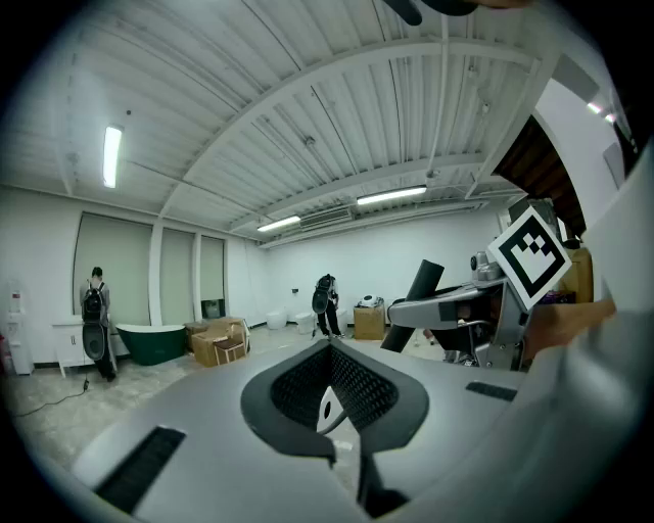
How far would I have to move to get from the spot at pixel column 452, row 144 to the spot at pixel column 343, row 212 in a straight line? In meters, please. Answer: 2.33 meters
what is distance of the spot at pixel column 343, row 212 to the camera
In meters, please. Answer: 3.24 meters
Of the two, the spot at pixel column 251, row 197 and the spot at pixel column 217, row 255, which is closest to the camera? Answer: The spot at pixel column 251, row 197
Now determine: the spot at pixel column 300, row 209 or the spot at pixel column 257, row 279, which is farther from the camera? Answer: The spot at pixel column 257, row 279
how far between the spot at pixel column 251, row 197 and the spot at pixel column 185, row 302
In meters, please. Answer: 2.77 meters
